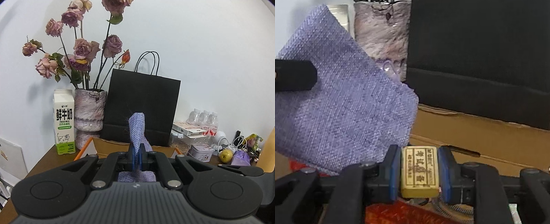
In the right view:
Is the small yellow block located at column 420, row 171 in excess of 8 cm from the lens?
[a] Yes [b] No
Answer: a
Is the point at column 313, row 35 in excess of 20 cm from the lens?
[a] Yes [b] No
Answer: b
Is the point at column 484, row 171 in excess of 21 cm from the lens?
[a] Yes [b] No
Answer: b
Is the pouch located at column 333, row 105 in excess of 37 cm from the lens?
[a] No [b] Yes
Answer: a
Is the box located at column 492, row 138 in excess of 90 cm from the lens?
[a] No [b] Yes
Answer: a
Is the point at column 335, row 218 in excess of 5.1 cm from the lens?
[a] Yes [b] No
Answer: a
